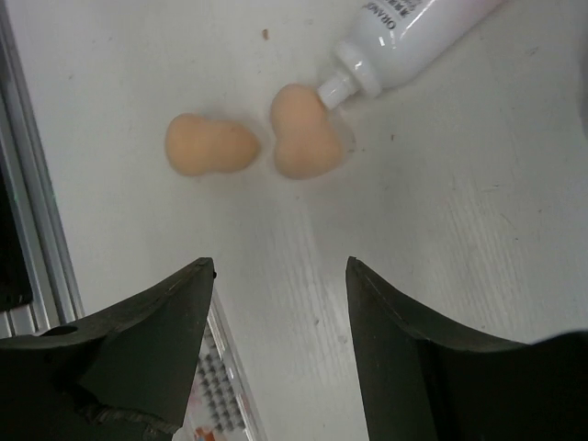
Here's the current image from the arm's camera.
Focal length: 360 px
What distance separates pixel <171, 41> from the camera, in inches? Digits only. 10
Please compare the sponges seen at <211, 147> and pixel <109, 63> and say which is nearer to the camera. sponges seen at <211, 147>
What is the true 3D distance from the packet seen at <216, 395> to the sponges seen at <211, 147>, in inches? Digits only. 7
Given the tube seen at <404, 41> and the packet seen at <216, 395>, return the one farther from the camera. packet
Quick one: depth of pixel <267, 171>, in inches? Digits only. 9
